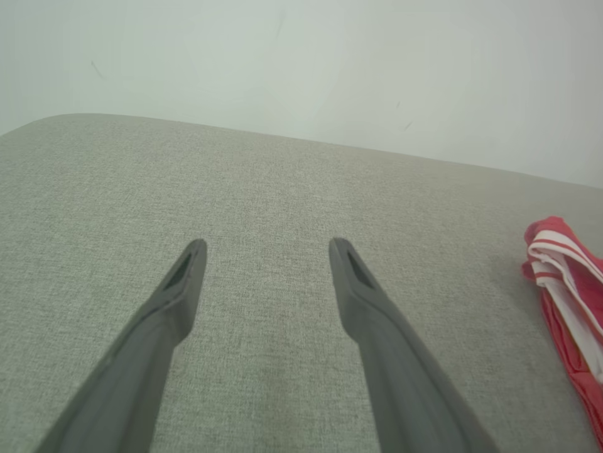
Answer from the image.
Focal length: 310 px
From where this photo was taken, how far away is the surface at (213, 346)? I need it in inches. No need to be exact.
Answer:
6 inches
How much larger is the depth of the surface at (349, 129) than that of the surface at (13, 153)?
(A) 43 inches
(B) 78 inches
(C) 24 inches
(D) 14 inches
Answer:
D
camera-to-surface at (343, 167) minus camera-to-surface at (419, 353)?
(A) 21 inches
(B) 12 inches
Answer:
B
Tell me the distance between the camera and the surface at (185, 161).
(A) 12 inches
(B) 19 inches
Answer:
A
Distance of the surface at (435, 77) from the lens?
(A) 13 inches
(B) 23 inches
Answer:
B
Give me the direct distance from the surface at (13, 153) to the surface at (349, 129).
(A) 32 inches
(B) 21 inches
Answer:
B
